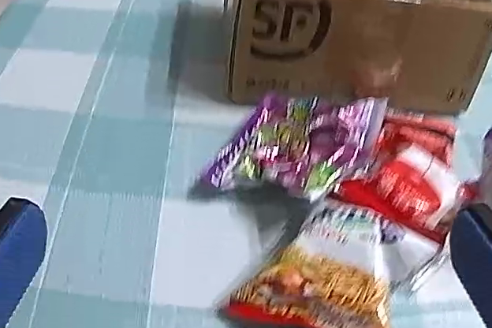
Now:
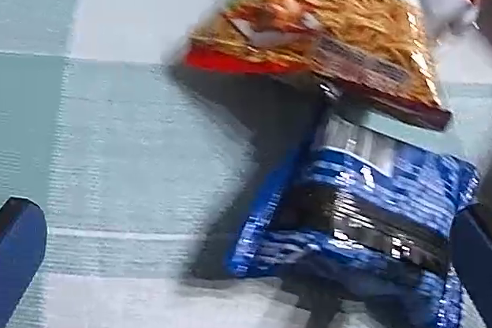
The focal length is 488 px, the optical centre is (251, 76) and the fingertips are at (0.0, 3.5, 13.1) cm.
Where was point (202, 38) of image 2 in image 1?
[239, 295]
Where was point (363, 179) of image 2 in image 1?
out of view
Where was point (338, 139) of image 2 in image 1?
out of view
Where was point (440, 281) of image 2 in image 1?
out of view
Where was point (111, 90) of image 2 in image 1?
[179, 325]
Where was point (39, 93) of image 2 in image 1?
[131, 326]
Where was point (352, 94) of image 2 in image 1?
out of view
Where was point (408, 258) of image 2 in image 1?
out of view
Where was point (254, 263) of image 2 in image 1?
out of view
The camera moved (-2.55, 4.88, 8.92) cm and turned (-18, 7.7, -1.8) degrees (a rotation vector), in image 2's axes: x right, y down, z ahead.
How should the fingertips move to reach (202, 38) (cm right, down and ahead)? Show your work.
In image 1: (239, 295)
Lens distortion: too large to triangulate
Depth by eye ≈ 16.3 cm
Right of the camera = (x - centre x) · depth / focal length = (202 - 251) · 16.3 / 488 = -1.6 cm
Down from the camera = (y - centre y) · depth / focal length = (38 - 76) · 16.3 / 488 = -1.3 cm
From the fingertips = (right, down, depth) - fingertips = (-1.6, -1.3, 16.3) - (0.0, 3.5, 13.1) = (-1.6, -4.8, 3.2) cm
Between the fingers? no
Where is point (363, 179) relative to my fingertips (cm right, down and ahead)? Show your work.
In image 1: out of view, so can't triangulate
Depth by eye ≈ 13.5 cm
Right of the camera ≈ 3.2 cm
Down from the camera ≈ 3.0 cm
From the fingertips = (right, down, depth) - fingertips = (3.2, 3.0, 13.5) - (0.0, 3.5, 13.1) = (3.2, -0.5, 0.4) cm
Between the fingers? maybe
